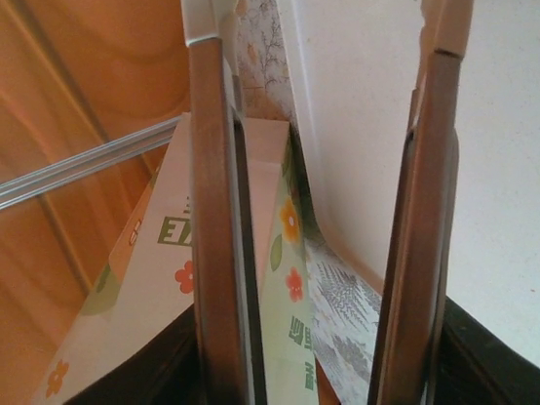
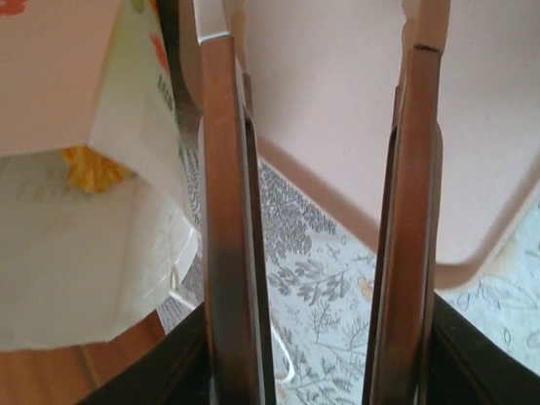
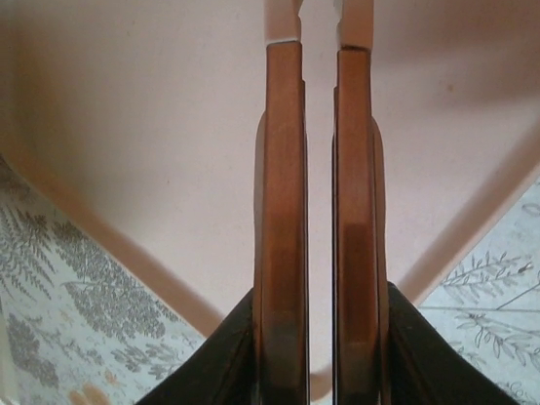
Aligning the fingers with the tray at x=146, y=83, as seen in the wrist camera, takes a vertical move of 1.1 inches up.
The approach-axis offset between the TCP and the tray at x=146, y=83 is 4.5 inches.
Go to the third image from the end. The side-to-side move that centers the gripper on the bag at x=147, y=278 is 5.2 inches to the left.
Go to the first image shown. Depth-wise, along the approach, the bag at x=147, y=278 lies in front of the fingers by 6.1 inches.
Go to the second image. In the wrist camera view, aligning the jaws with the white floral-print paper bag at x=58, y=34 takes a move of 5.0 inches to the left and 2.0 inches up.
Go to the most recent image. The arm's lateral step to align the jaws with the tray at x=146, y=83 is 3.3 inches to the left.
